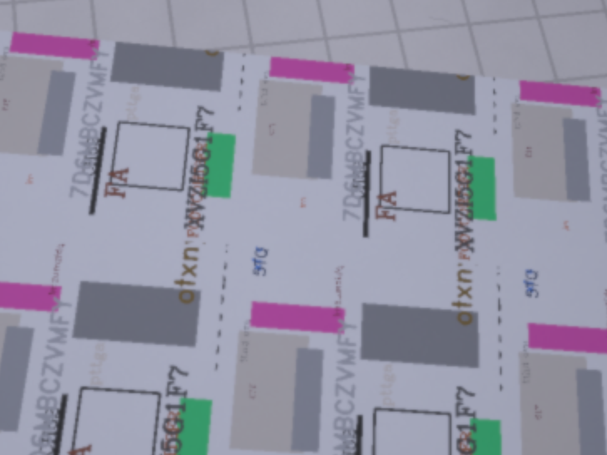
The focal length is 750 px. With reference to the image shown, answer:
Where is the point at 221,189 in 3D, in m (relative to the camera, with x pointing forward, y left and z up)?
(0.213, 0.023, 0.011)

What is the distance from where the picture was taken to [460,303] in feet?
0.683

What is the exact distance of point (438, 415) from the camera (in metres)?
0.197

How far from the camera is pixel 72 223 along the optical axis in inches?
8.08

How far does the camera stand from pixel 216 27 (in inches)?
9.10

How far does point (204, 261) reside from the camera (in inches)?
8.07

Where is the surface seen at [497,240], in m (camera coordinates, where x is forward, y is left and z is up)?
(0.216, -0.056, -0.004)

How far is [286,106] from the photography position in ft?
0.735

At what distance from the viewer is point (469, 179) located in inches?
8.72

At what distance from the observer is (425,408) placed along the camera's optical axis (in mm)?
197

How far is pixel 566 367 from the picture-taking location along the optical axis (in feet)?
0.671

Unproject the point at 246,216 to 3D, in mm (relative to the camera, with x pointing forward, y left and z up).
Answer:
(211, 16, 3)
